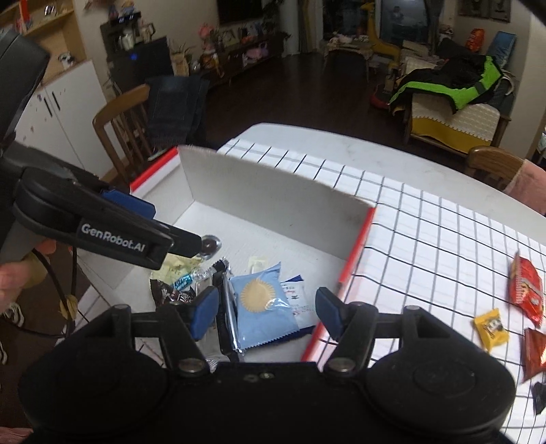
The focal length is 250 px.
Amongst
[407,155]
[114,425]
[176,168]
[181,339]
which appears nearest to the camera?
[114,425]

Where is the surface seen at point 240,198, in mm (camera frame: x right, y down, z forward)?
(-37, -48, 345)

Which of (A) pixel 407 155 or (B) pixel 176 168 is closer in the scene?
(B) pixel 176 168

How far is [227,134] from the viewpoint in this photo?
6.291 feet

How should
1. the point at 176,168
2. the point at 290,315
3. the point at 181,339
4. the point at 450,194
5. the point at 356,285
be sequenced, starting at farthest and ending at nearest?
the point at 450,194
the point at 176,168
the point at 356,285
the point at 290,315
the point at 181,339

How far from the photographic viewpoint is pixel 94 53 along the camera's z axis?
1.312 meters

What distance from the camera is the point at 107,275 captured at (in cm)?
29.3

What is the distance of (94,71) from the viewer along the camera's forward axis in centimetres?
118.8

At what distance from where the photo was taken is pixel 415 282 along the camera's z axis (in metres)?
0.289

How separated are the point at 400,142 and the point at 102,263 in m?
2.017

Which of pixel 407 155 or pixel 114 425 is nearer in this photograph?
pixel 114 425

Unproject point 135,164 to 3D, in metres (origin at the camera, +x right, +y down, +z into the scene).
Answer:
(-0.609, -0.320, 1.031)

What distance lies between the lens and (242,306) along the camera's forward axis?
249 mm

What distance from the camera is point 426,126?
1.452 meters

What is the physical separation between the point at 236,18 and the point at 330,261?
12.327 ft

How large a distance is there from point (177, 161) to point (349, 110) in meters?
2.197

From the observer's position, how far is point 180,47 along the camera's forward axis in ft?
6.834

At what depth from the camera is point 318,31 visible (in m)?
3.325

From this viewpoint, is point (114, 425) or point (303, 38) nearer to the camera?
point (114, 425)

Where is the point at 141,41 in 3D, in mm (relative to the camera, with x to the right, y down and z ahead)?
(-1035, -1576, 1451)

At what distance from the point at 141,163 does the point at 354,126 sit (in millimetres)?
1630

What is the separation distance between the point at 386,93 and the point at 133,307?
8.995ft

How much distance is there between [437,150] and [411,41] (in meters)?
2.959
